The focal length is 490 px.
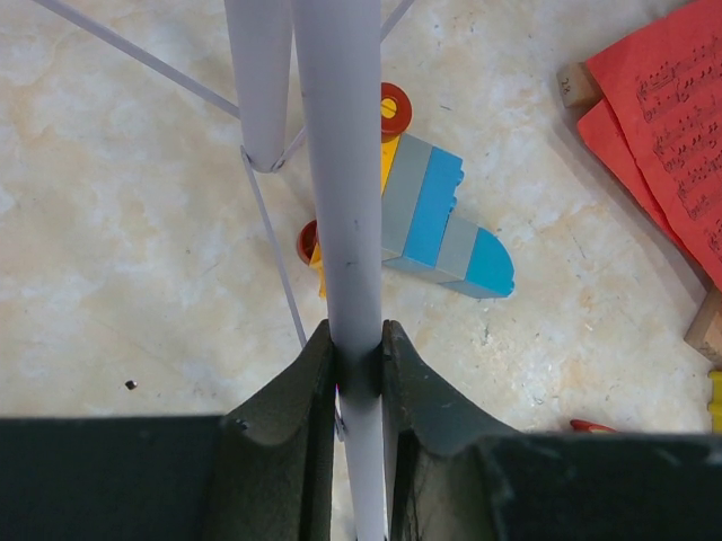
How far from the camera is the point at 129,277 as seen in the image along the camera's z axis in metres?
0.265

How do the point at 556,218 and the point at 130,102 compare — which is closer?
the point at 130,102

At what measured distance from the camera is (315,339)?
0.413 ft

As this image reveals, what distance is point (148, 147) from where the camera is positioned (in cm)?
27.5

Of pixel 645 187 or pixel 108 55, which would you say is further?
pixel 645 187

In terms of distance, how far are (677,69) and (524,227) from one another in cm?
14.6

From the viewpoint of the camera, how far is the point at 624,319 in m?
0.313

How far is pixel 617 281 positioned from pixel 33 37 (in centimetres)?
38.1

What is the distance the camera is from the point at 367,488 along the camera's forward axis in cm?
15.5

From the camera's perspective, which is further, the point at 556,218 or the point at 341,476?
the point at 556,218

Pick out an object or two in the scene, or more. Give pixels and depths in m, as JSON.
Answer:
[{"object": "toy blocks", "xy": [433, 219], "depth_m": 0.257}]

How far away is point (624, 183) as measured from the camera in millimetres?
302

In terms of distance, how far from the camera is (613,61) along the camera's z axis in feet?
0.987

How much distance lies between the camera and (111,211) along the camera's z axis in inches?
10.53

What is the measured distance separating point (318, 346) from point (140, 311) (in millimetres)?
181

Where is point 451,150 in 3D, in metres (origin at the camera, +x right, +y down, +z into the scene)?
(0.057, -0.076, 0.307)

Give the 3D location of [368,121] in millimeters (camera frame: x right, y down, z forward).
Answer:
(1, -24, 79)

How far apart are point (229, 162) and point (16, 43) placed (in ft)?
0.440
